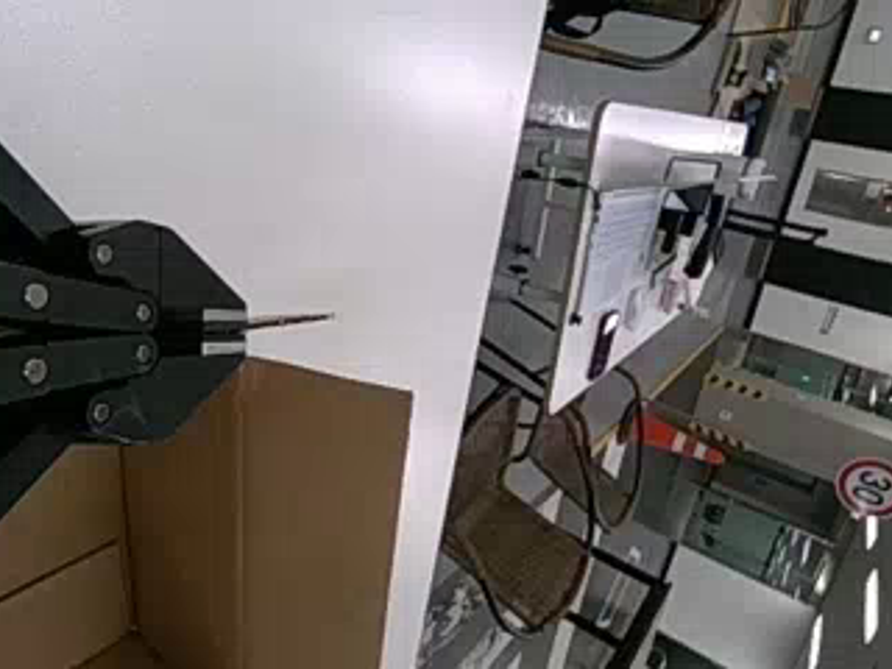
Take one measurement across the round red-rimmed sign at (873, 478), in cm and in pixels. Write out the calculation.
Actual span ≈ 41.5 cm
Edges: (873, 458), (873, 514)
Span in the image = 514 - 458 = 56 px
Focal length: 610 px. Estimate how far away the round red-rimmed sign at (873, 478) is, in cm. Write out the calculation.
Depth = focal length * actual span / span in the image = 610 * 41.5 / 56 = 452.1 cm
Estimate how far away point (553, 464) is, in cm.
212.7
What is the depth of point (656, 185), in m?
1.31
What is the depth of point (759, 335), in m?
9.92
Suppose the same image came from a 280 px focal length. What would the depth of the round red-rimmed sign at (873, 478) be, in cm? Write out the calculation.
Depth = focal length * actual span / span in the image = 280 * 41.5 / 56 = 207.5 cm
